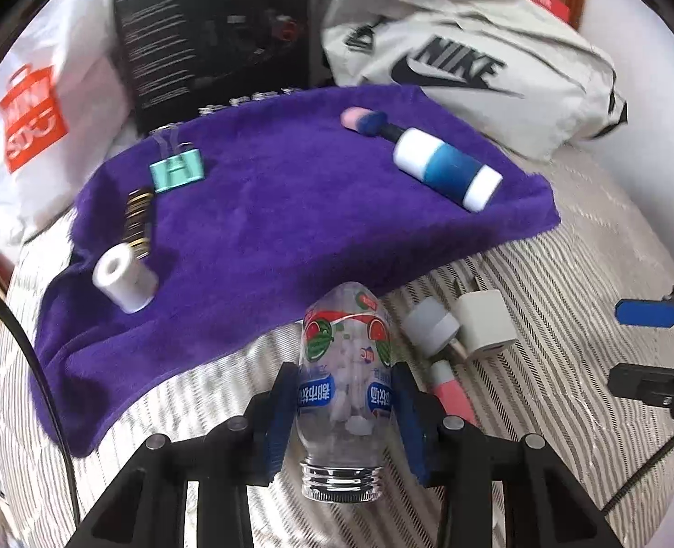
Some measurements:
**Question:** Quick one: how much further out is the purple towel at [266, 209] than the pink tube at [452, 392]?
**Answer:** Around 0.071 metres.

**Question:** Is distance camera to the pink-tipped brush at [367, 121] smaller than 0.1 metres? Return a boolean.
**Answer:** False

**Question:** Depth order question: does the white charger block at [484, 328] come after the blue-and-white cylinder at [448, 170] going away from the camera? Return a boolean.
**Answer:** False

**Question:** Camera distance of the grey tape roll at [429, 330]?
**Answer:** Around 0.121 metres.

